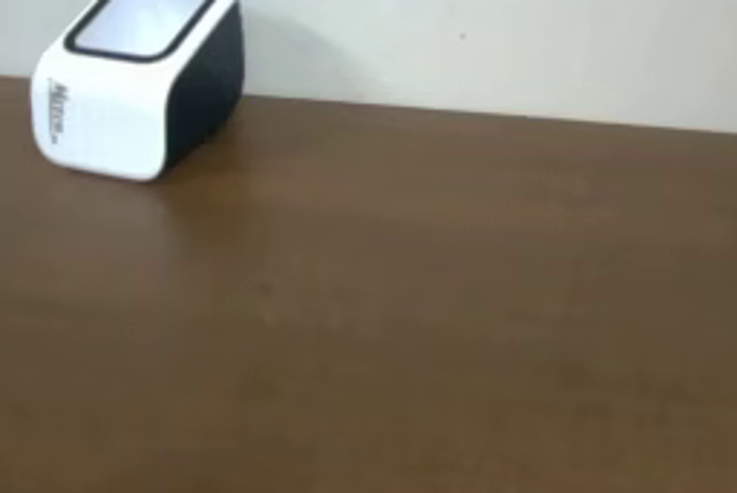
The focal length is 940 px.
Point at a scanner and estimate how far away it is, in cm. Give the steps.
Position in the image: (136, 73)
Opposite edges: (33, 74), (243, 74)
Span in pixels = 243 - 33 = 210 px
Real span: about 12.6 cm
Distance = focal length * real span / span in pixels = 940 * 12.6 / 210 = 56.4 cm
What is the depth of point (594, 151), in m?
0.584
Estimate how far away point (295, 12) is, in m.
0.625
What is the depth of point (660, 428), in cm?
36.4
